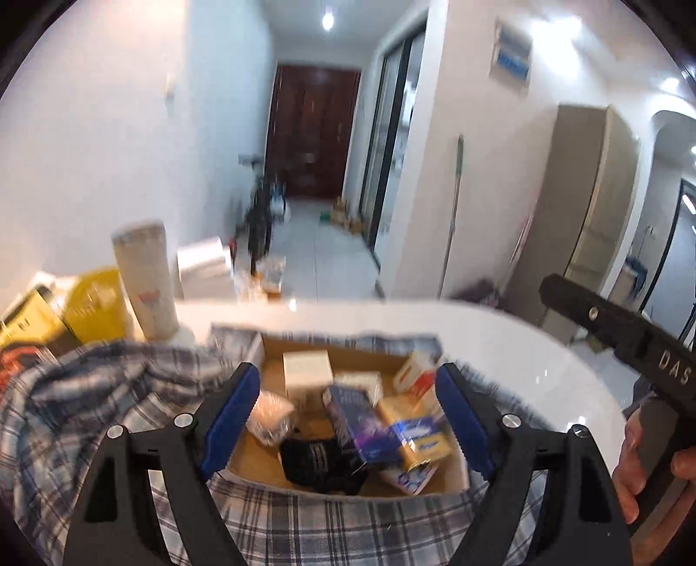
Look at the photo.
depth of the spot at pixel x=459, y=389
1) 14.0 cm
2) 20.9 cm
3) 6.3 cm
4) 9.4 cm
4

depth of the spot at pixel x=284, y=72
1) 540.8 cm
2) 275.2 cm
2

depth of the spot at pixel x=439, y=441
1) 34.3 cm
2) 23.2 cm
2

